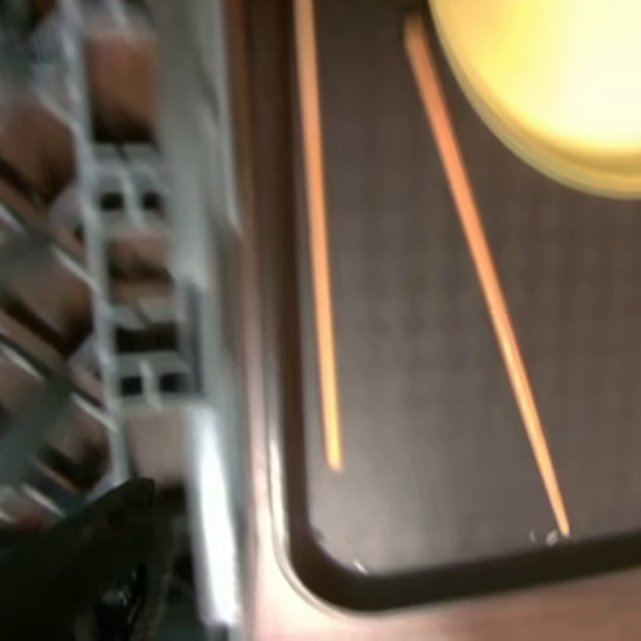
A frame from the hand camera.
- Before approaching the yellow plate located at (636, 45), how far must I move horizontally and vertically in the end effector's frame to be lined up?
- You'd move 94 mm to the right and 48 mm up.
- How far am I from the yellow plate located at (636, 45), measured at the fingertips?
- Something like 238 mm.
